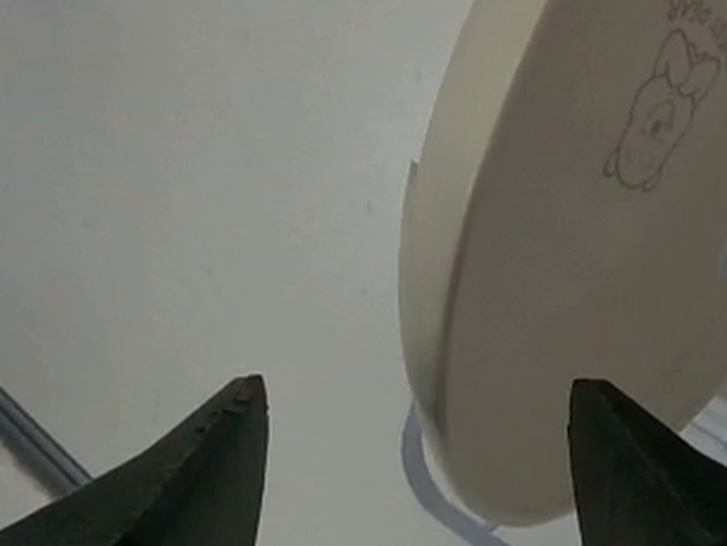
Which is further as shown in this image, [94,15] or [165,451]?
[94,15]

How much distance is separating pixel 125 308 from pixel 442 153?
1.432ft

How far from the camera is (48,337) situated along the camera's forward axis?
609 millimetres

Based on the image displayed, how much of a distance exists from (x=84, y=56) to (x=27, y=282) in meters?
0.166

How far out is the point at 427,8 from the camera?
14.53 inches

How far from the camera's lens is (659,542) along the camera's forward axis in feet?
0.303

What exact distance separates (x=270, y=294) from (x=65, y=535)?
0.377 metres

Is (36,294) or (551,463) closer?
(551,463)

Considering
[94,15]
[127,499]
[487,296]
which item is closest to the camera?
[127,499]

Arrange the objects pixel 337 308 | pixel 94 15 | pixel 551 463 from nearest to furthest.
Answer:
pixel 551 463
pixel 337 308
pixel 94 15

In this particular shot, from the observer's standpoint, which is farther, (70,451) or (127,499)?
(70,451)

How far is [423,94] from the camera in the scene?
0.380 m

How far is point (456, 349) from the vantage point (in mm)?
154

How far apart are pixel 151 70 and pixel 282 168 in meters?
0.103

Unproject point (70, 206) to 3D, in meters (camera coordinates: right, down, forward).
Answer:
(-0.172, -0.040, 0.564)

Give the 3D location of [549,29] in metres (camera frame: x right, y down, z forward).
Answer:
(0.026, -0.034, 0.130)

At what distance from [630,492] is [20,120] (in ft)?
1.797

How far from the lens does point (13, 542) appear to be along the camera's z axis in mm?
87

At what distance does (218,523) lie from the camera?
0.380 feet

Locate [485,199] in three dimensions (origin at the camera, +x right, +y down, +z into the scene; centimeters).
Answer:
(1.8, -1.1, 14.1)

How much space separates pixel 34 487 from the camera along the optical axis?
25.19 inches

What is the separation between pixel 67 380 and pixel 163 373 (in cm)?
10.1

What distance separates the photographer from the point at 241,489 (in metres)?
0.130
